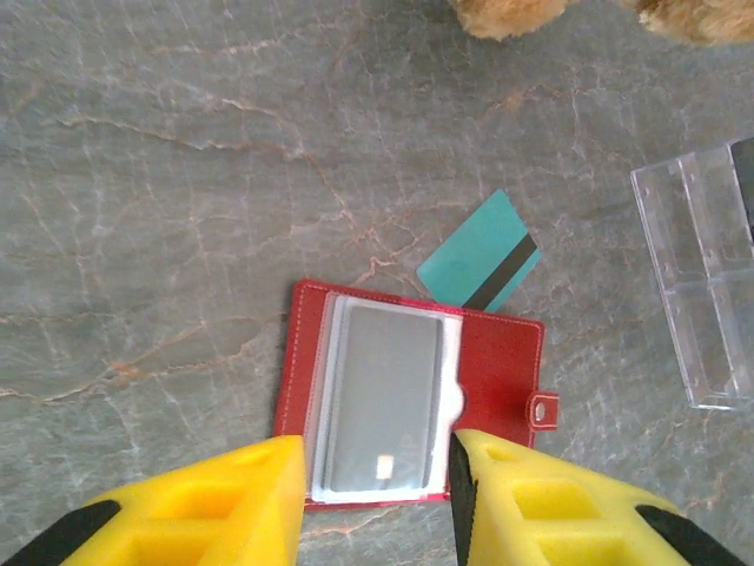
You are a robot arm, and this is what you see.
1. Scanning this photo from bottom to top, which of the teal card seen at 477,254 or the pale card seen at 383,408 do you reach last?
the teal card
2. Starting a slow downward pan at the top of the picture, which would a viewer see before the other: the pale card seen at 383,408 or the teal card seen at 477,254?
the teal card
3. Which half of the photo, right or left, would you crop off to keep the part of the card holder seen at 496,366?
left
